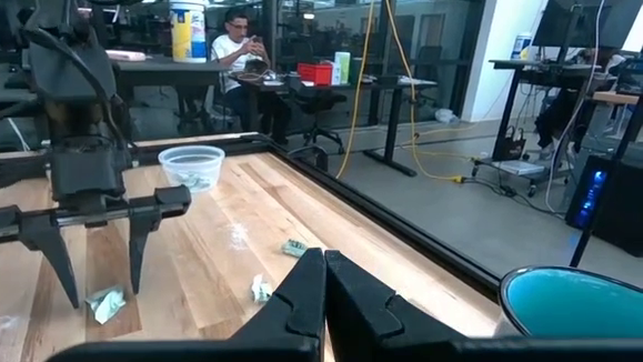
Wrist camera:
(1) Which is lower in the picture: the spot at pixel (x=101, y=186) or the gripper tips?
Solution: the gripper tips
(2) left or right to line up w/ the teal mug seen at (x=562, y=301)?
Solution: right
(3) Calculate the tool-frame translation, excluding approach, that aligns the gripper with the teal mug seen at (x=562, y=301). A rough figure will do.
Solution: 6 in right; 3 in down
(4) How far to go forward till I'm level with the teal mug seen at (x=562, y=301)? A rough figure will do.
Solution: 4 in
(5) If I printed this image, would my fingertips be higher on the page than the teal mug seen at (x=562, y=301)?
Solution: yes
